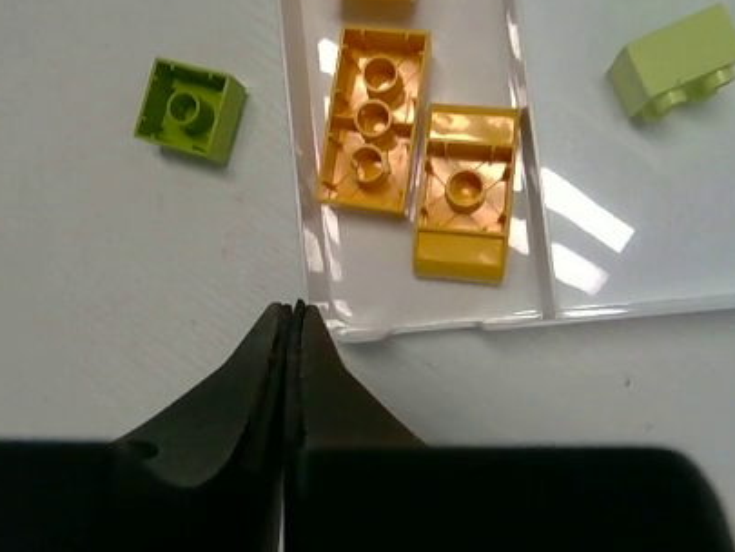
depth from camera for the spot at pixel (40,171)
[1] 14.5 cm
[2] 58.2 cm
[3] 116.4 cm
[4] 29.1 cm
[4]
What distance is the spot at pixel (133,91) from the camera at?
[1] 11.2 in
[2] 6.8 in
[1]
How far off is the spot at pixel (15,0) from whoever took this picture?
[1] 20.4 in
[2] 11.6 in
[2]
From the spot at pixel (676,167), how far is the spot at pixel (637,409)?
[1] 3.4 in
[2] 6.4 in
[1]
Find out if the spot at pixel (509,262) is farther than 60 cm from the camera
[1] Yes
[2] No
[2]
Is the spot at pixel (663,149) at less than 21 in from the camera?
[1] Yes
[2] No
[1]
